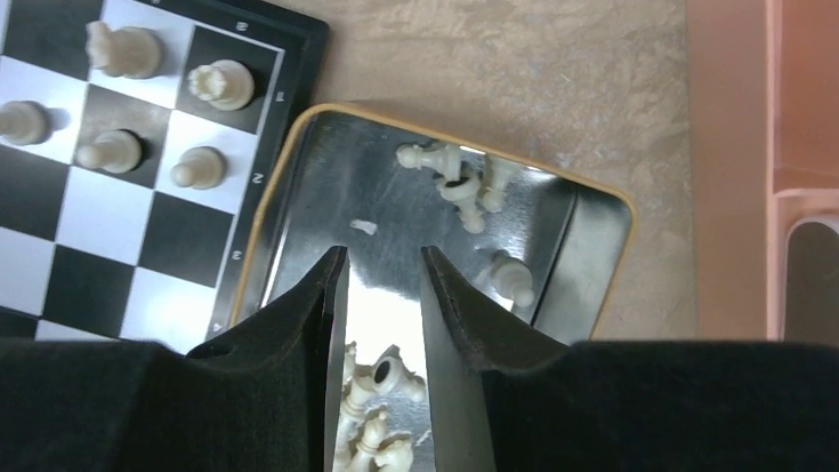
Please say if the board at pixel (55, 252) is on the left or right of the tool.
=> left
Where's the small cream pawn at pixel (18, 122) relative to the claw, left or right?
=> left
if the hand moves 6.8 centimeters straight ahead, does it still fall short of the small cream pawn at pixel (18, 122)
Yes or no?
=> no
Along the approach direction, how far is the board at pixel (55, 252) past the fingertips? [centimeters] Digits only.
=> 2.3
